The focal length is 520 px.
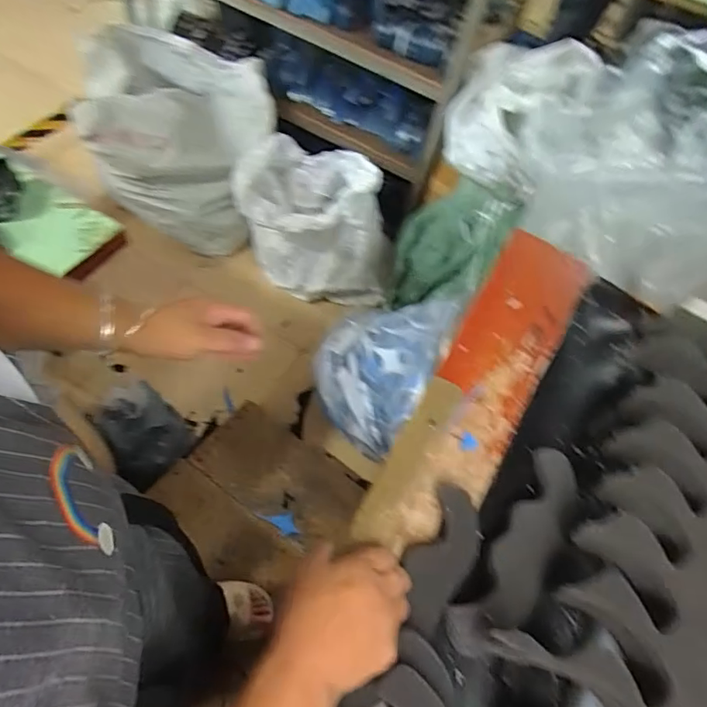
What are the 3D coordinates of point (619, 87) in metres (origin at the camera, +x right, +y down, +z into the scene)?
(0.626, -0.624, 1.230)

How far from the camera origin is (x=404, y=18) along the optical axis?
4.657 ft

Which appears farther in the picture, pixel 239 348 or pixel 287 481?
pixel 287 481

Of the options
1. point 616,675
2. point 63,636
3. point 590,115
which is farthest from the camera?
point 590,115

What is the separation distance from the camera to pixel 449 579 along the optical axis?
47.9cm

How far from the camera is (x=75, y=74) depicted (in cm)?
188.8

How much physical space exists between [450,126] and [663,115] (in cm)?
55.8

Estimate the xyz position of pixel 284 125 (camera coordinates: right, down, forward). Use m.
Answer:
(-0.214, -0.708, 1.629)

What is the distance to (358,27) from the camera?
4.504 ft

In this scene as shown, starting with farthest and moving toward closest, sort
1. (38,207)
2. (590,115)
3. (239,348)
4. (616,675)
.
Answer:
1. (590,115)
2. (38,207)
3. (239,348)
4. (616,675)

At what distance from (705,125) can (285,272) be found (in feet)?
4.040

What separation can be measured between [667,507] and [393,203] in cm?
144.4

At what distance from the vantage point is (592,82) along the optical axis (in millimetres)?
1336

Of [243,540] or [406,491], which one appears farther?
[243,540]

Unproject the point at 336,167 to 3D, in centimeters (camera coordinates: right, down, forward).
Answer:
(-4.8, -53.9, 152.0)

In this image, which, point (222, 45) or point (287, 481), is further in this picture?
point (222, 45)

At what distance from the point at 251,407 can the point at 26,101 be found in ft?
4.875

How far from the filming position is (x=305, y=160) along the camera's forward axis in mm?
1591

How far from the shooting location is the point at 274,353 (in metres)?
1.777

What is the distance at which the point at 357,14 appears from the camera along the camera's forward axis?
1.345 m

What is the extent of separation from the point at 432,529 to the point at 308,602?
0.558ft

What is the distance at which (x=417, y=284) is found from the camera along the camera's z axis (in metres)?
1.643

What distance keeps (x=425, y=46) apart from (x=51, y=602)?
1509 mm
